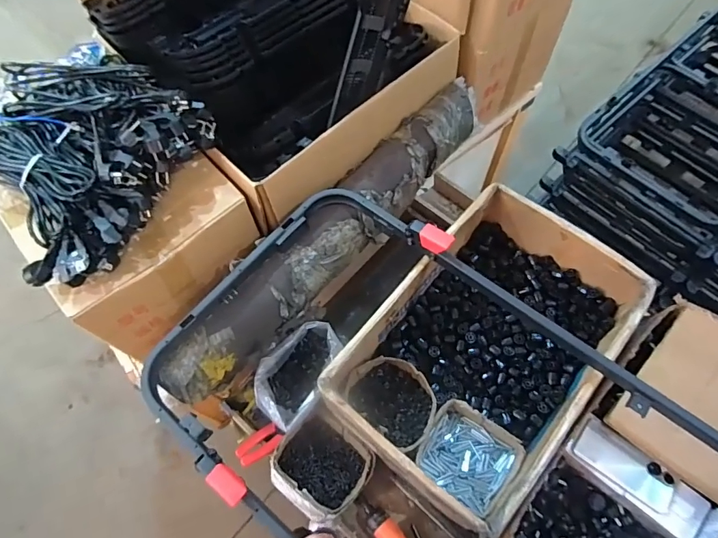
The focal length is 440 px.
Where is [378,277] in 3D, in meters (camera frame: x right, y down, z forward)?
(0.044, 0.021, 0.970)

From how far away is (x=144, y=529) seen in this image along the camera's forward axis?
152.6cm

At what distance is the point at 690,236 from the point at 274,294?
1.214 metres

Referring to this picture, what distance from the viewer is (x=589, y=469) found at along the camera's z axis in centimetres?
70.7

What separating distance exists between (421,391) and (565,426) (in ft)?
0.813

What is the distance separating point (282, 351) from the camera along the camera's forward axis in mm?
808

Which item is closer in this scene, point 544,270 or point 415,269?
point 415,269

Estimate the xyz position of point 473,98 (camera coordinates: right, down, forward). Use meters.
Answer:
(0.251, -0.370, 0.992)

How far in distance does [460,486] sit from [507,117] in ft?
3.208

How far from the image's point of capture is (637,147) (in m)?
1.770

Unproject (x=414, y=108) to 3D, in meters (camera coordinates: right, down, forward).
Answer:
(0.116, -0.331, 0.944)

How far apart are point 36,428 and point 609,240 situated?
200.6 cm

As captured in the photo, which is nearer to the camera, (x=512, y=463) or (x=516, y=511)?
(x=516, y=511)

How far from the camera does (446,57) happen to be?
0.928 metres

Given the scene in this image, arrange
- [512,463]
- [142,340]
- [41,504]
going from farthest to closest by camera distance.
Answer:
1. [41,504]
2. [142,340]
3. [512,463]

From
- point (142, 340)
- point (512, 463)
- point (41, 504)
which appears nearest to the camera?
point (512, 463)

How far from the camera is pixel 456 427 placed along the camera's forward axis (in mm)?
789

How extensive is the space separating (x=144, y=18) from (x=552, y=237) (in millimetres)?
876

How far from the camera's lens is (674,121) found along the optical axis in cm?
163.9

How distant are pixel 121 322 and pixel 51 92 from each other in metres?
0.443

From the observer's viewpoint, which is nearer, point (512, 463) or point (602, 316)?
point (512, 463)

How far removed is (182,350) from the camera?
2.364ft

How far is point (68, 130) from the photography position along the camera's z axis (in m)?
0.797
